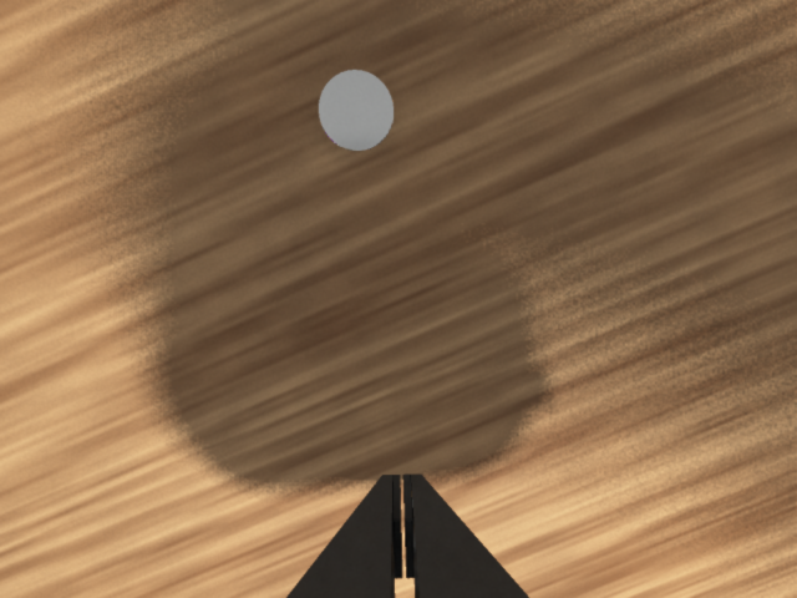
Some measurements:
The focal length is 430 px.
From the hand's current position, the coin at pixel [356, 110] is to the left.
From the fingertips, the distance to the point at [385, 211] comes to eight centimetres.
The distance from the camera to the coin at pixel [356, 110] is eleven centimetres.
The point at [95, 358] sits ten centimetres from the gripper's fingertips.
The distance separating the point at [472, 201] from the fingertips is nine centimetres.
